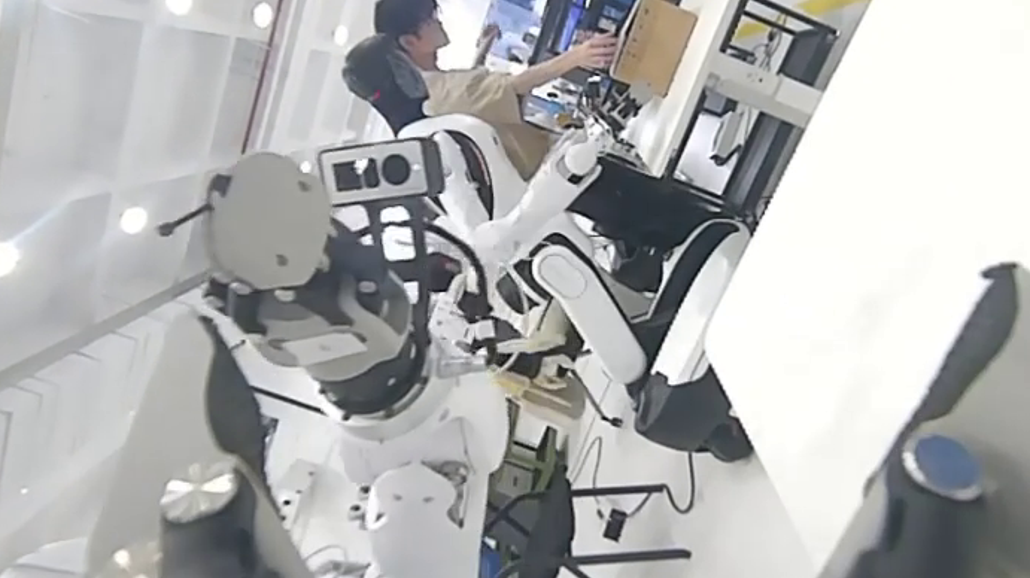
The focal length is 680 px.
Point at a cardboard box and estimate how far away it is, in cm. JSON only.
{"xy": [653, 39], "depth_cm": 177.1}
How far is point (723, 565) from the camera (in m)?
2.070
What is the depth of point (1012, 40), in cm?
38.8
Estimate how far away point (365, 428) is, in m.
0.375
